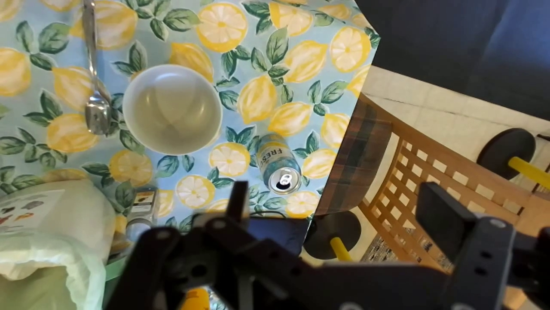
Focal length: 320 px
The camera's distance to the spoon located at (92, 68) comes out to 18.9 in.
Of pixel (371, 261) and the worktop located at (232, 120), the more remote from the camera is pixel (371, 261).
Going straight from pixel (133, 23) to the worktop located at (232, 120) covers 8.4 in.
The grey bowl located at (172, 109) has a depth from the camera of 21.0 in.
In camera coordinates, pixel (450, 50) has a depth of 57.3 in.
The distance between the lens and the can located at (278, 161) is 20.1 in.
How much farther pixel (466, 92) is than pixel (62, 282) from the camera: 42.4 in.
